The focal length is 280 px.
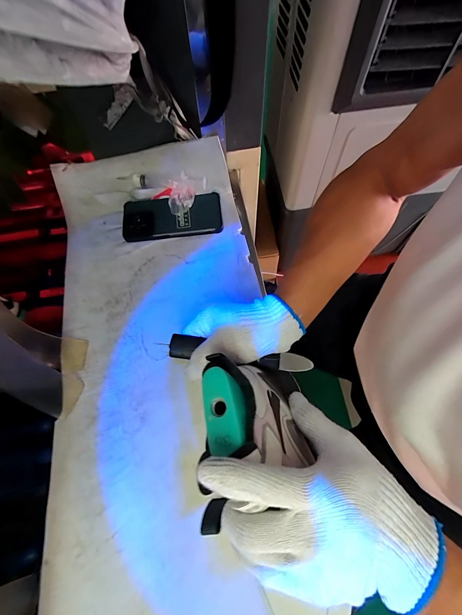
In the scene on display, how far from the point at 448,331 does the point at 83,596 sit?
0.417 metres

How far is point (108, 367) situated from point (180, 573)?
0.784 ft

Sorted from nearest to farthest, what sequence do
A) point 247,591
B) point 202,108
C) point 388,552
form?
point 388,552, point 247,591, point 202,108

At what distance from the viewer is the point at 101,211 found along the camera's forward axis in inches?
19.40

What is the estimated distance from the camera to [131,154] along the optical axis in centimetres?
47.8

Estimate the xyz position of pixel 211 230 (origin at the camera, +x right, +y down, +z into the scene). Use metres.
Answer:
(-0.033, -0.127, 0.463)

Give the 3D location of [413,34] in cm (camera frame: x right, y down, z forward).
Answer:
(30.1, -45.2, 46.2)

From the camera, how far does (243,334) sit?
0.300 metres

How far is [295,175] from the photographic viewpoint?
715 mm

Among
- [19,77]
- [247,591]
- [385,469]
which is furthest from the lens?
[247,591]

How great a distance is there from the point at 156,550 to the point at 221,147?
21.33 inches

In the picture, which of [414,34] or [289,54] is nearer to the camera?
[414,34]

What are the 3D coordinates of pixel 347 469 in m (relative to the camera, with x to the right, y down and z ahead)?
(0.092, 0.128, 0.229)

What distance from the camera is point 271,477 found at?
199 millimetres

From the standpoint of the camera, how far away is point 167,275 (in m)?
0.442

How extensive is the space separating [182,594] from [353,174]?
19.59 inches

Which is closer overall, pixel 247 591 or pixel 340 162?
pixel 247 591

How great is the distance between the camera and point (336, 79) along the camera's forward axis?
50.7 centimetres

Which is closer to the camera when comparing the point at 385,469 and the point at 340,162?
the point at 385,469

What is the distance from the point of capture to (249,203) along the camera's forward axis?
0.650m

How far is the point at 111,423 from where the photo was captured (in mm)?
357

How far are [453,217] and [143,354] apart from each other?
366mm

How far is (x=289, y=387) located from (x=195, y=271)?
8.92 inches
